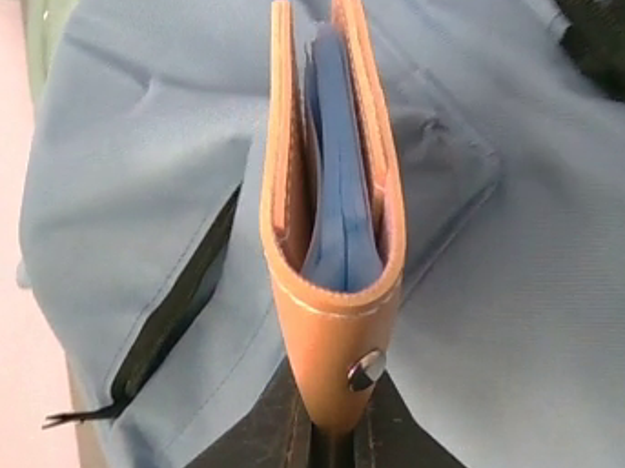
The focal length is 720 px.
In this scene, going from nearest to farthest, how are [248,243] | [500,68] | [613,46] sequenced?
[613,46]
[500,68]
[248,243]

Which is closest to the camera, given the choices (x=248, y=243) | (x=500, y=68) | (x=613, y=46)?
(x=613, y=46)

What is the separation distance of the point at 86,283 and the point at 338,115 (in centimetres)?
17.2

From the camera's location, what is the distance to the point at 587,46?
0.171 meters

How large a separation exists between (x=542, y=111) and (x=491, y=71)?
2.0cm

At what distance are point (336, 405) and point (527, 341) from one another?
0.340 feet

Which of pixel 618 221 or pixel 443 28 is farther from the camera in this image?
pixel 443 28

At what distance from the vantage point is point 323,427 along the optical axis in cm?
10.5

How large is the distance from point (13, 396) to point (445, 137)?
70.7cm

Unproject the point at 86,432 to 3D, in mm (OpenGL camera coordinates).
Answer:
(-228, -201, -718)

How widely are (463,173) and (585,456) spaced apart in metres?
0.082

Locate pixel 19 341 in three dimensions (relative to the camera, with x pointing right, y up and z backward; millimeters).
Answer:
(-317, -117, -779)

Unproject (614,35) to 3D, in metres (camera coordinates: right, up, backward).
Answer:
(0.071, 0.046, -0.167)

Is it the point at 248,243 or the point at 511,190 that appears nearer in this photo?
the point at 511,190

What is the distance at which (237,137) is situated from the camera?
213 millimetres

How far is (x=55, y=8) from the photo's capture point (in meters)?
0.682

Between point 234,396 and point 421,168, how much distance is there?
5.28 inches

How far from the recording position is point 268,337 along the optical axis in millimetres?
259

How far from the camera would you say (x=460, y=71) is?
0.668 ft

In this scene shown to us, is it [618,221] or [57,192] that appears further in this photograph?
[57,192]

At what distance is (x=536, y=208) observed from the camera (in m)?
0.185

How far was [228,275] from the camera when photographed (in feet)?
0.852

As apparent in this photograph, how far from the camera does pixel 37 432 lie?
76.7cm
